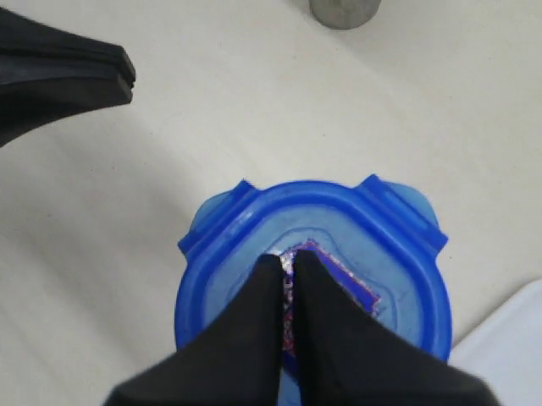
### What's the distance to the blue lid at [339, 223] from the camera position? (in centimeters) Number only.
14.9

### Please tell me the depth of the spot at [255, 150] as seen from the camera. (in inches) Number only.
13.9

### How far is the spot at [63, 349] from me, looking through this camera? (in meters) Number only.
0.315

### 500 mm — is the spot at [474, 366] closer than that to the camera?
Yes.

